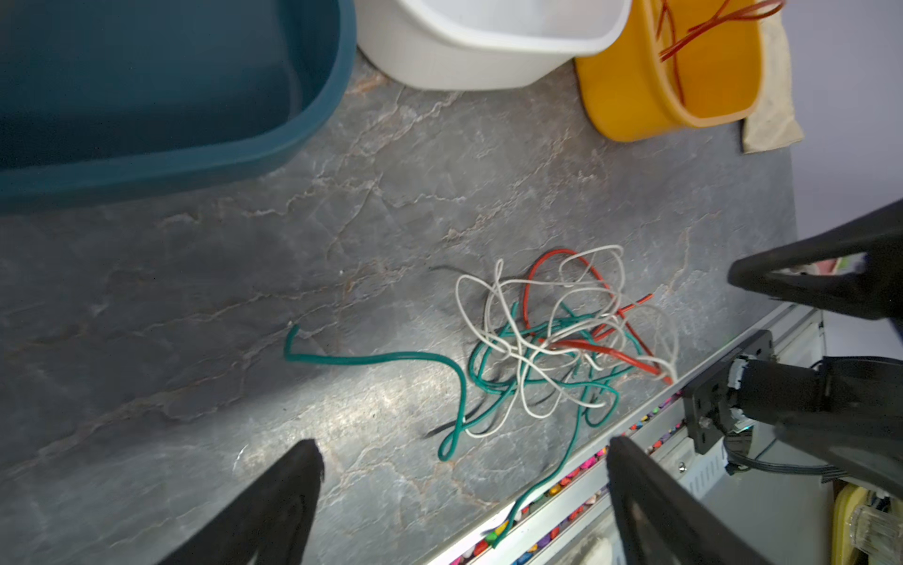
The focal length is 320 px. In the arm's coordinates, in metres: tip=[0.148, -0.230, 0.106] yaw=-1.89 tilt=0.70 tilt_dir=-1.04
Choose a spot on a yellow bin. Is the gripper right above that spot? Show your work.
Yellow bin: at (628, 89)
Spot straight below the gripper: (371, 383)
Error right in the image ~ 0.158 m
Error up in the image ~ 0.175 m
Image right, in the arm's axes = (cos(yaw), sin(yaw)) = (cos(-1.89), sin(-1.89)) = (-0.314, -0.949)
Image up, in the arm's axes = (-sin(yaw), cos(yaw)) = (0.949, -0.314)
Move = error right * image right + error up * image up = 0.158 * (-0.314, -0.949) + 0.175 * (0.949, -0.314) = (0.116, -0.205) m
New position = tip + move = (0.148, -0.230) + (0.116, -0.205) = (0.264, -0.435) m
Distance to move = sqrt(0.116**2 + (-0.205)**2) = 0.236 m
Lined up (within 0.02 m)? 0.236 >= 0.02, so no
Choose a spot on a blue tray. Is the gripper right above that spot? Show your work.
Blue tray: at (155, 97)
Spot straight below the gripper: (371, 383)
Error right in the image ~ -0.092 m
Error up in the image ~ 0.121 m
Image right, in the arm's axes = (cos(yaw), sin(yaw)) = (cos(-1.89), sin(-1.89)) = (-0.314, -0.949)
Image up, in the arm's axes = (-sin(yaw), cos(yaw)) = (0.949, -0.314)
Move = error right * image right + error up * image up = -0.092 * (-0.314, -0.949) + 0.121 * (0.949, -0.314) = (0.144, 0.049) m
New position = tip + move = (0.148, -0.230) + (0.144, 0.049) = (0.292, -0.181) m
Distance to move = sqrt(0.144**2 + 0.049**2) = 0.152 m
Lined up (within 0.02 m)? 0.152 >= 0.02, so no
